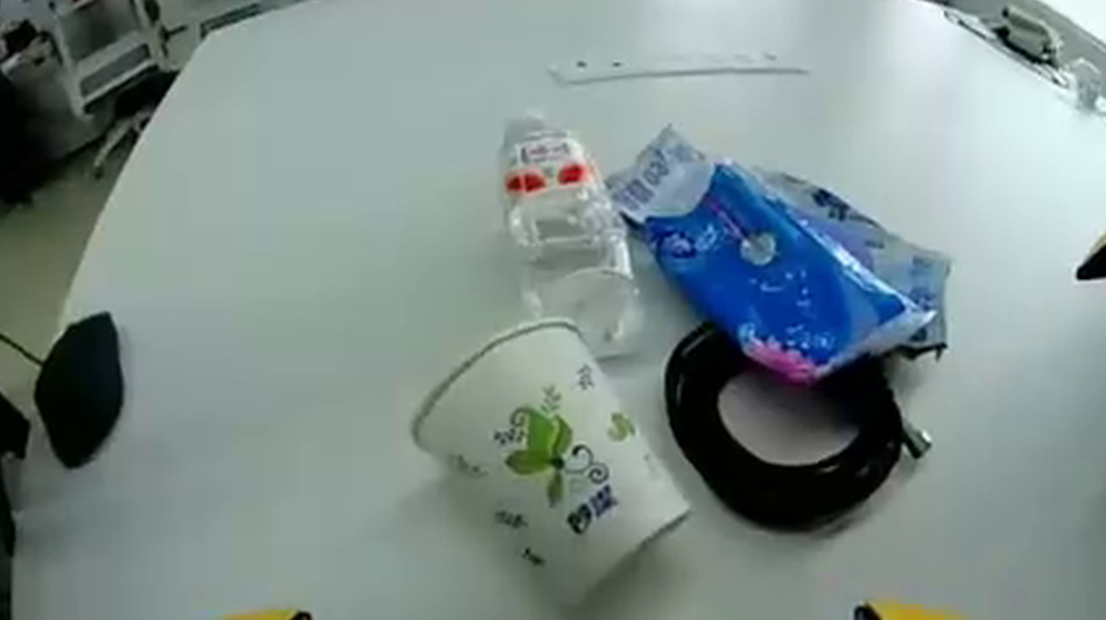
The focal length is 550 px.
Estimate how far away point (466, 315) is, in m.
0.274
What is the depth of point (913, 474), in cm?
22.9
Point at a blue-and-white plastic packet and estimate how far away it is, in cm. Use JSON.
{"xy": [756, 262], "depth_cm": 25.7}
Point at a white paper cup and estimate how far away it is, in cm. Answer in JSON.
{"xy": [529, 425], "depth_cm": 16.6}
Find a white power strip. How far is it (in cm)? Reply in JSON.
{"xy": [681, 64], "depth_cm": 49.3}
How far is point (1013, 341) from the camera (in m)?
0.288
